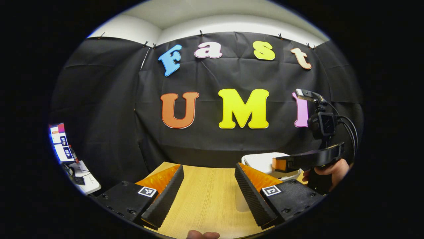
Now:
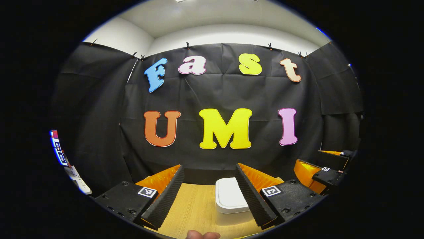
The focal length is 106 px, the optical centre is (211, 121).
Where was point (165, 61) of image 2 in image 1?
[179, 47]
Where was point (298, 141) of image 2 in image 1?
[311, 125]
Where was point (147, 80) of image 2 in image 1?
[162, 65]
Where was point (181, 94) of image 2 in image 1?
[199, 76]
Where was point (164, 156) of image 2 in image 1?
[182, 138]
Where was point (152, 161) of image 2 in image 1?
[169, 144]
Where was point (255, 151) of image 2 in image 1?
[272, 131]
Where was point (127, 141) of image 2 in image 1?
[142, 126]
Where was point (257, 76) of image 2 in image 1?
[271, 61]
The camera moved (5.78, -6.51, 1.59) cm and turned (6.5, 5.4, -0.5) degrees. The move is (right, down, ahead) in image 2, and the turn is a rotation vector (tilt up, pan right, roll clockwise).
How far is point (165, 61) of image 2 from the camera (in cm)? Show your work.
Same point in image 1: (179, 47)
Lens distortion: too large to triangulate
Depth: about 68.1 cm
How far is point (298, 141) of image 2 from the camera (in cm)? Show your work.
Same point in image 1: (311, 125)
Lens distortion: too large to triangulate
Depth: about 57.7 cm
